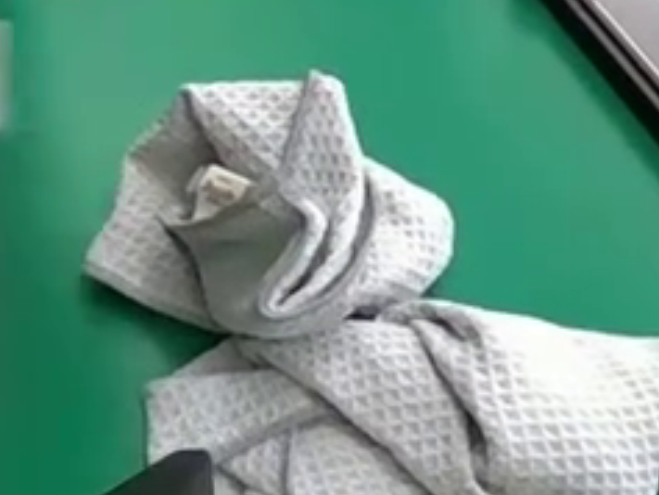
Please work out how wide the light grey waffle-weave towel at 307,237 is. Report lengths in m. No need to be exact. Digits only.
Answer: 0.15
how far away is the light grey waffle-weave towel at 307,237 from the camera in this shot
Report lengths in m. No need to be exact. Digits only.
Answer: 0.36
